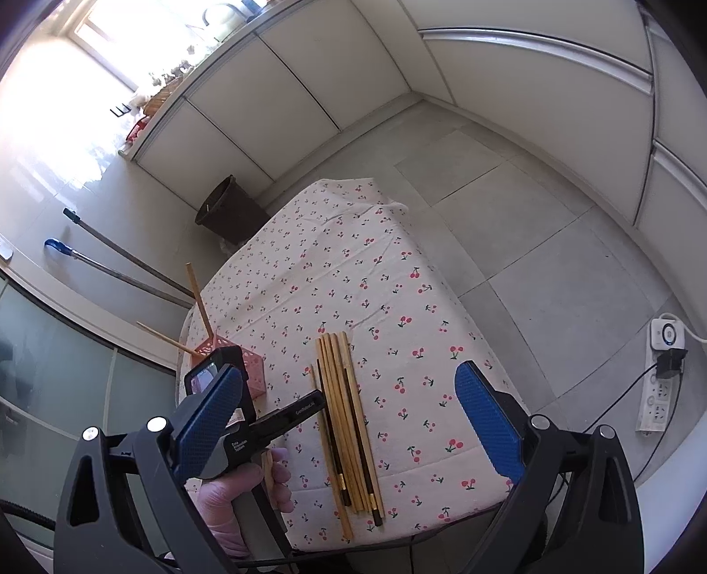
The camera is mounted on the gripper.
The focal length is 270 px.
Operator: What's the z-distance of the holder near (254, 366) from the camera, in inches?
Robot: Close to 15.7in.
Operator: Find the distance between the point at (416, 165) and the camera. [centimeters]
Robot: Approximately 87.5cm.
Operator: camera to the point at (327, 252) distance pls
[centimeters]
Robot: The depth is 45.9cm.
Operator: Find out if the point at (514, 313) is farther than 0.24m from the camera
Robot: yes
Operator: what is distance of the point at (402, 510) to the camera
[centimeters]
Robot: The camera is 20.8cm from the point at (402, 510).
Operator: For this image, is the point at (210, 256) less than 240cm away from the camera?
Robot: yes
